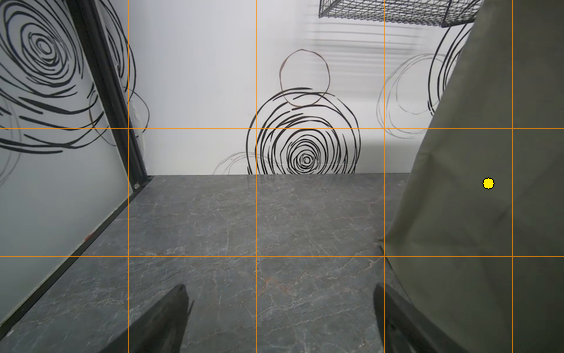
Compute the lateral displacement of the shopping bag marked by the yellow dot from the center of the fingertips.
right 175 mm

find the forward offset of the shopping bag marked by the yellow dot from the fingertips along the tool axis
83 mm

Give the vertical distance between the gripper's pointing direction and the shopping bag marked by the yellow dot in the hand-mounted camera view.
up 10 mm

